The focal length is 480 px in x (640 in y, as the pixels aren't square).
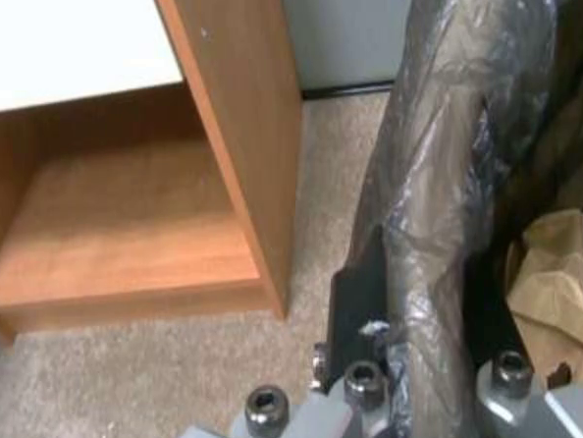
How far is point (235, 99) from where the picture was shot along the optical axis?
1.496ft

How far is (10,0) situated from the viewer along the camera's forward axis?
0.358 metres

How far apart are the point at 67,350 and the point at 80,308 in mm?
57

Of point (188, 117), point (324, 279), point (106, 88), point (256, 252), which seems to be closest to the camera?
point (106, 88)

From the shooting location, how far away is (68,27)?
1.197ft

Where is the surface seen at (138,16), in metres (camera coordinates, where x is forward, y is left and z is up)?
(0.353, 0.105, 0.106)

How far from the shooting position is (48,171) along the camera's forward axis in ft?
2.332

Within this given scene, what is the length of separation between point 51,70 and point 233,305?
27.8cm

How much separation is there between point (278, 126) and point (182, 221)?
14.7 centimetres

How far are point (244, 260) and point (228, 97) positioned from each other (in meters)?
0.159

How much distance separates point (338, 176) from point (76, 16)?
0.388 metres

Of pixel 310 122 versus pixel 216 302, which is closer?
pixel 216 302

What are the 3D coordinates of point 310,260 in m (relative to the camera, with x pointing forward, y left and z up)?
(0.608, -0.026, -0.040)

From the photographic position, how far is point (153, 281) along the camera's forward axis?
56.1cm

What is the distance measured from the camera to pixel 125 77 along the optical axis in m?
0.384

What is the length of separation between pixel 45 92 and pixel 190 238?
216mm

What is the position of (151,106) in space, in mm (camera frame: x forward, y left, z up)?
(733, 202, 123)

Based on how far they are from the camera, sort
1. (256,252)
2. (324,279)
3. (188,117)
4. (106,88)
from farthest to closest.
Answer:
1. (188,117)
2. (324,279)
3. (256,252)
4. (106,88)

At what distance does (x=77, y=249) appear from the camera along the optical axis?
619mm

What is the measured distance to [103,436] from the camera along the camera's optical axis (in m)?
0.552

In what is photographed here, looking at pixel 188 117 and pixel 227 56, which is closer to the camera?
pixel 227 56

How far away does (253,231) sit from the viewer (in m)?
0.482

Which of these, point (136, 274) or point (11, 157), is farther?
point (11, 157)
